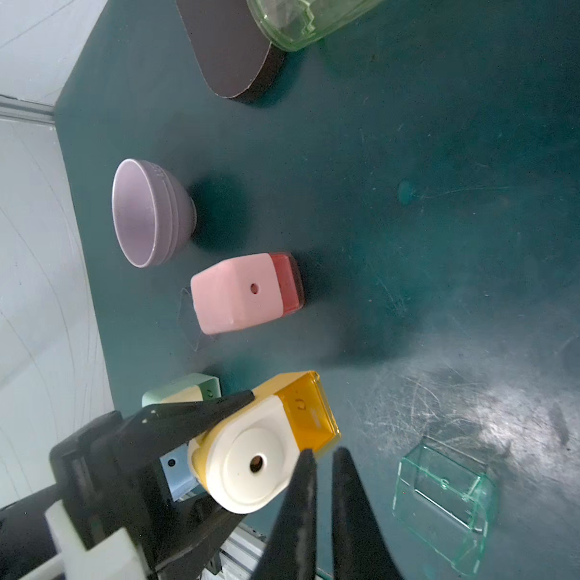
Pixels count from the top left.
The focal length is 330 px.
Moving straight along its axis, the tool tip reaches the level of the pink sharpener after 6.3 inches.
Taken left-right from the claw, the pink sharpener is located 2.3 inches to the left.
